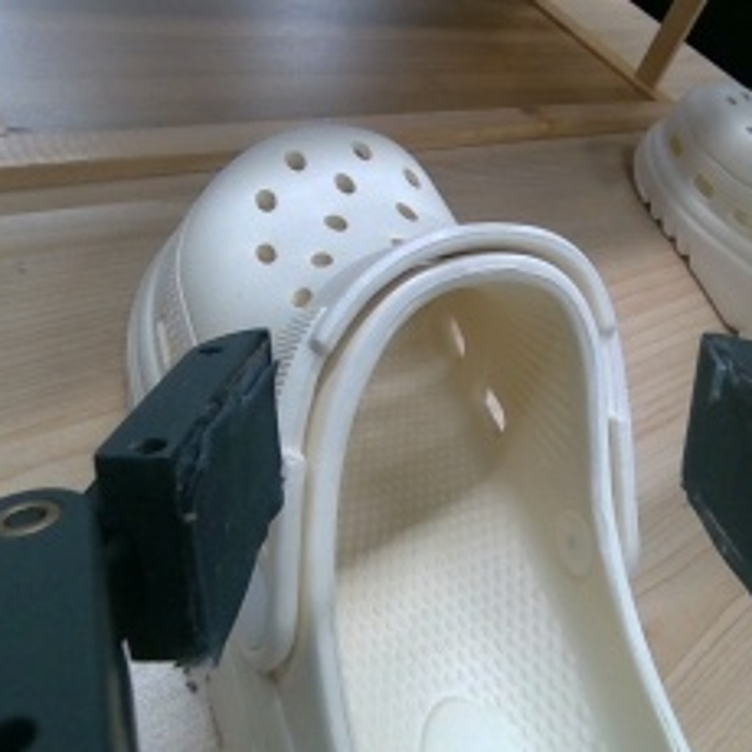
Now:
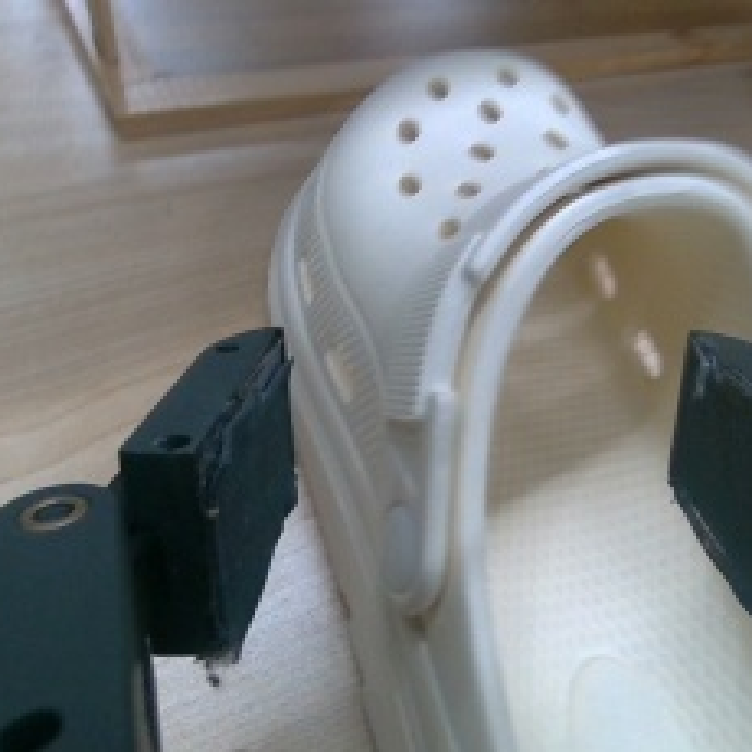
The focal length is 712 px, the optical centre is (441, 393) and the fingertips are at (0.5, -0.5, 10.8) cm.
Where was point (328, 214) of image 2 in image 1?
[187, 277]
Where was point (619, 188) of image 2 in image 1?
[458, 263]
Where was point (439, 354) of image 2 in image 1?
[288, 420]
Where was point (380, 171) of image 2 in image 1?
[239, 238]
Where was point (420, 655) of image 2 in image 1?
[274, 710]
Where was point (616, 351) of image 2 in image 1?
[467, 406]
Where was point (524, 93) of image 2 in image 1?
[378, 168]
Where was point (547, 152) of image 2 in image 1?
[397, 224]
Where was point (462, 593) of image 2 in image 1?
[314, 644]
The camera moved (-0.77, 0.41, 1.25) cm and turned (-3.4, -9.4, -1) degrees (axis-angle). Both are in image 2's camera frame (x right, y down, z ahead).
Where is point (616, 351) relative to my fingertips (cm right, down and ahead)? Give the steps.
In image 1: (467, 406)
Lens distortion: small
Corrected for the turn = (467, 406) rotated by (3.4, 9.4, 1) degrees = (586, 365)
Disparity in x = 586 - 616 = -30 px
Pixels from centre = 586 - 441 = 145 px
Depth = (focal length * move right - pixels from centre * move ahead) / disparity = (712 * (-0.77) - 145 * 1.25) / (-30) = (-548.24 - 181.25) / (-30) = -729.49 / (-30) = 24.3 cm
Right of the camera = (x - centre x) * depth / focal length = (616 - 441) * 24.3 / 712 = 6.0 cm
Down from the camera = (y - centre y) * depth / focal length = (351 - 393) * 24.3 / 712 = -1.4 cm
From the fingertips = (right, down, depth) - fingertips = (6.0, -1.4, 24.3) - (0.5, -0.5, 10.8) = (5.5, -0.9, 13.5) cm
Between the fingers? no
